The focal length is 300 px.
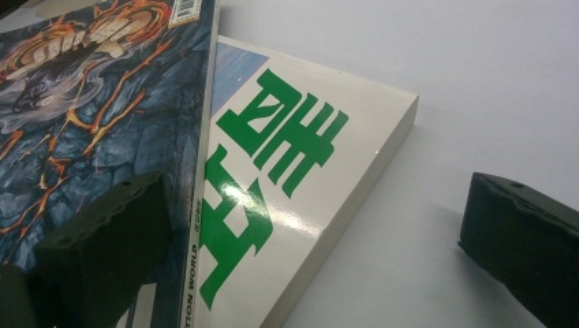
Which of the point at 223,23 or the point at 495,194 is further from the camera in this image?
the point at 223,23

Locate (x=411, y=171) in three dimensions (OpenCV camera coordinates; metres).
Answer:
(0.048, 0.003, 0.115)

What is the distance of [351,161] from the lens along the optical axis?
10.2cm

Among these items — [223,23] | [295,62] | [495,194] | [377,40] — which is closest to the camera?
[495,194]

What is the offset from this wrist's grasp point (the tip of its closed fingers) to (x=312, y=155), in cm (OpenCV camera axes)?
(0.0, -1.0, -0.4)

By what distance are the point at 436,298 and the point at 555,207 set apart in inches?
1.72

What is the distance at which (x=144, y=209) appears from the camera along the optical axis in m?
0.072

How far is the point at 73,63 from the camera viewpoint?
176mm

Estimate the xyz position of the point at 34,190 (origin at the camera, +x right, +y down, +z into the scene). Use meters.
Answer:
(-0.106, 0.011, 0.123)

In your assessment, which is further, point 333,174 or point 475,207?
point 333,174

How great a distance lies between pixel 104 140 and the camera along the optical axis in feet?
0.426

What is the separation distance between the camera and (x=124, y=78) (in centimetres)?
15.3

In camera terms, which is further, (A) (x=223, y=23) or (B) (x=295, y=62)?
(A) (x=223, y=23)

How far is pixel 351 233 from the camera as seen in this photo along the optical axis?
108 mm

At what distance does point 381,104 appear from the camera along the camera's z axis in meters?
0.113

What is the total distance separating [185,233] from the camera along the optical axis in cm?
9.6

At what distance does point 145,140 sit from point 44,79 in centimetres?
10.7

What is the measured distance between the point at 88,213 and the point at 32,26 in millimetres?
246

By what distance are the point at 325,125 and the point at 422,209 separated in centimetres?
4.7

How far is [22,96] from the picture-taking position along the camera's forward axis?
0.560ft

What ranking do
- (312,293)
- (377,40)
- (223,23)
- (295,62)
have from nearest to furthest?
(312,293), (295,62), (377,40), (223,23)

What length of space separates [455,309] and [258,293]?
0.058m

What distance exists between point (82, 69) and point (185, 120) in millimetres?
96

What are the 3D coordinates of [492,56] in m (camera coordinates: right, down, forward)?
(0.094, -0.049, 0.136)

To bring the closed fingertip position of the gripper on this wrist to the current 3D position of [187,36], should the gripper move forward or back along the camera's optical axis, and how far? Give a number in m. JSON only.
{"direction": "forward", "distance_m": 0.048}

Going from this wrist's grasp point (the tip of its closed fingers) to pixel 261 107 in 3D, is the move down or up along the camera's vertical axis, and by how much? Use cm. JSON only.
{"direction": "up", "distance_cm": 3.1}

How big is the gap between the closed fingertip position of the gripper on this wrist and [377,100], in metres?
0.040
